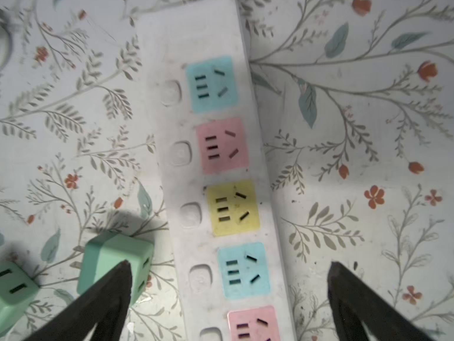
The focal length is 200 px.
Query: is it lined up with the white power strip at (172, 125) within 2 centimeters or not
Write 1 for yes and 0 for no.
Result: 0
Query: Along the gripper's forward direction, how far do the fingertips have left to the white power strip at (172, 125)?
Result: around 3 inches
